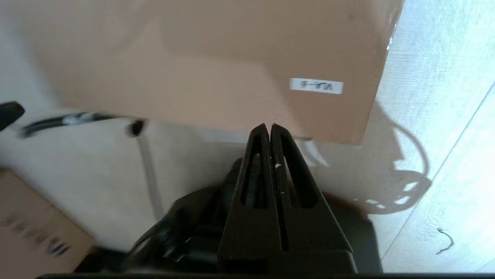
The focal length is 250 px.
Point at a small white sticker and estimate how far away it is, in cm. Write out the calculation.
Location: (316, 85)
Edges: (289, 83), (343, 88)
Size in pixels = sqrt((343 - 289)^2 + (88 - 83)^2) = 54 px
True size: about 4.5 cm
Depth = focal length * true size / size in pixels = 250 * 4.5 / 54 = 20.8 cm
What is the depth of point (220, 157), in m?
0.548
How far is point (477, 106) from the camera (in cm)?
34.0
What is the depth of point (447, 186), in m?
0.440
